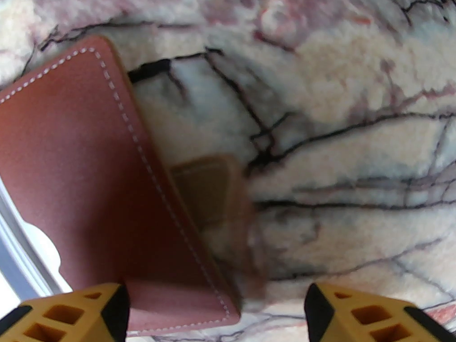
1. how much do i slide the jaws over and up or down so they're lined up on the card holder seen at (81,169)
1.7 inches to the left; 1.4 inches up
2. How far should the end effector advance along its axis to be level with the card holder?
0.4 inches
